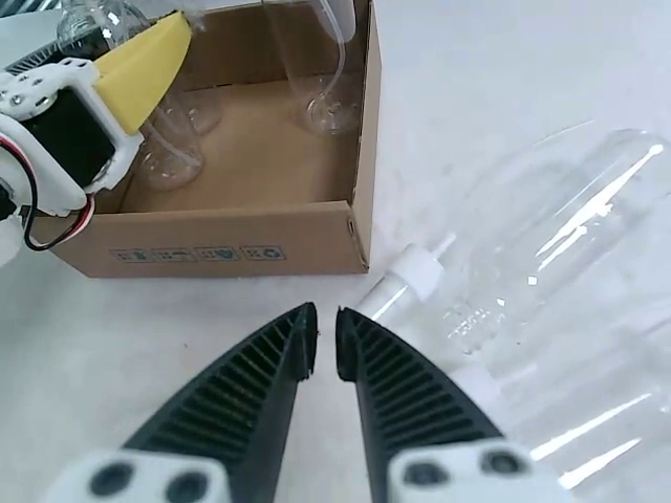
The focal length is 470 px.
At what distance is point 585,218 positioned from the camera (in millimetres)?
223

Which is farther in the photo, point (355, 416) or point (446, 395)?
point (355, 416)

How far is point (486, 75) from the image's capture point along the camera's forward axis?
0.28m

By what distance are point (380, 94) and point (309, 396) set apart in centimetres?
18.5

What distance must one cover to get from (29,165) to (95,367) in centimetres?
10.7

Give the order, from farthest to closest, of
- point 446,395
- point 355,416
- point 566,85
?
point 566,85 > point 355,416 > point 446,395

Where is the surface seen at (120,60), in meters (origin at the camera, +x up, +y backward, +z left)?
(0.078, -0.193, 0.091)

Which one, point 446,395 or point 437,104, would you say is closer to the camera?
point 446,395

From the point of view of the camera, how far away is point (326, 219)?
184mm

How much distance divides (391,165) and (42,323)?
0.665 feet

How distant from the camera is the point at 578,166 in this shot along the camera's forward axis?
240mm

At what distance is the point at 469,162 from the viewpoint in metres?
0.25

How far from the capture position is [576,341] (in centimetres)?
19.6

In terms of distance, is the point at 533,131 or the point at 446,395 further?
the point at 533,131

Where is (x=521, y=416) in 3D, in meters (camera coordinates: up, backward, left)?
(-0.065, -0.186, -0.070)

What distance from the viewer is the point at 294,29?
25.1 centimetres

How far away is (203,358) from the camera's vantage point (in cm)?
22.2

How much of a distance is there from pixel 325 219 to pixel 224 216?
0.04m

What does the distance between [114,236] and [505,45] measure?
0.25 meters

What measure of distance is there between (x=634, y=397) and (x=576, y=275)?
0.178ft

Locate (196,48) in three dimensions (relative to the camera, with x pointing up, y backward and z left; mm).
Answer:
(121, -283, 87)

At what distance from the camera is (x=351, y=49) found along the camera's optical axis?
0.26 metres

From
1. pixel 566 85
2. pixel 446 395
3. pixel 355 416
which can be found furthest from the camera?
pixel 566 85
